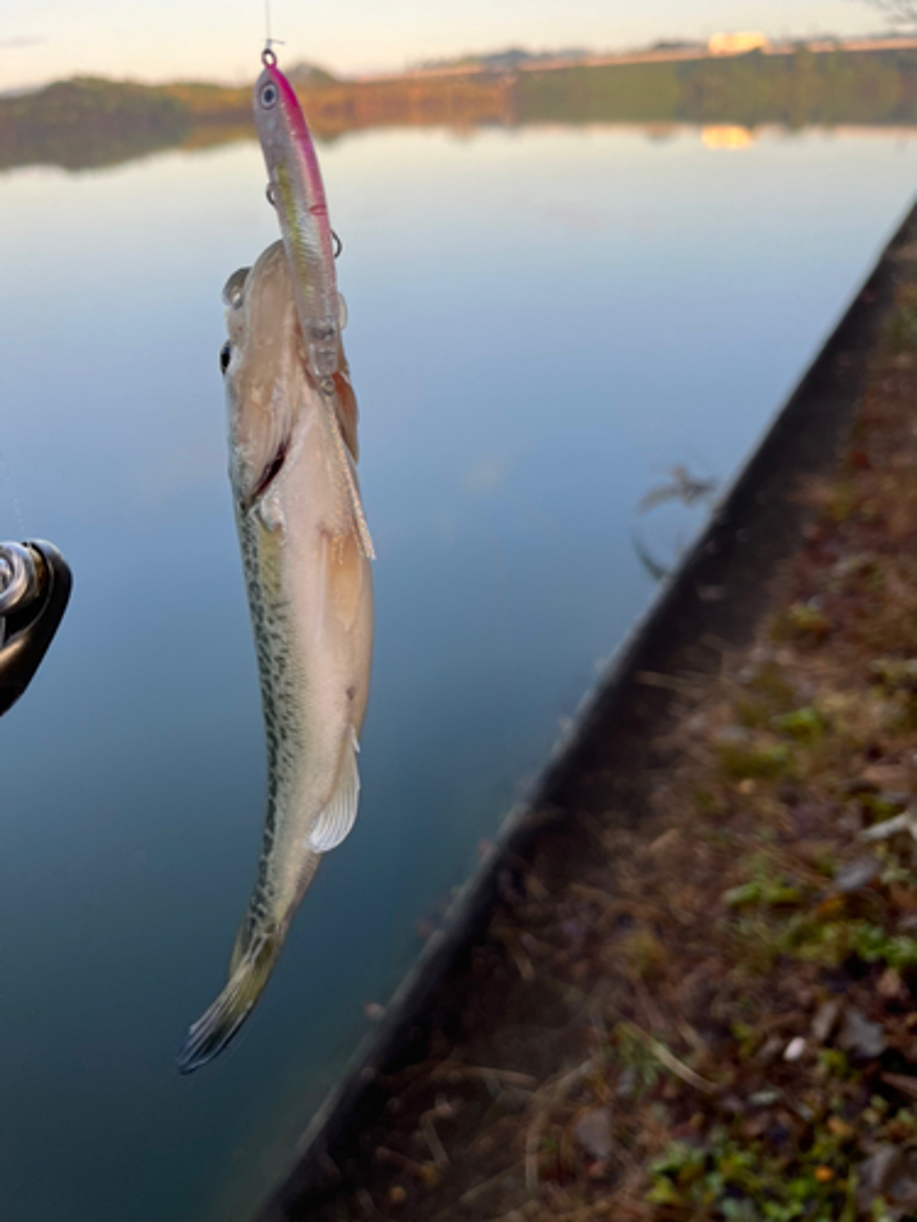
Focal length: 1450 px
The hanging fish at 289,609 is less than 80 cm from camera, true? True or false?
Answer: true
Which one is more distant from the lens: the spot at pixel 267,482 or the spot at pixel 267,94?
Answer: the spot at pixel 267,482
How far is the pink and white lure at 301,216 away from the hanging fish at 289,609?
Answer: 9.6 cm
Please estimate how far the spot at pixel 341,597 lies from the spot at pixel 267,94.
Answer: 11.7 cm
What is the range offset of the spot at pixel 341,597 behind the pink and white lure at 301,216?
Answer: 5.0 cm
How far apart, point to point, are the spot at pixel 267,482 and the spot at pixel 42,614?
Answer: 7.1 cm
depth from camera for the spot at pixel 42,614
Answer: 36.7 cm
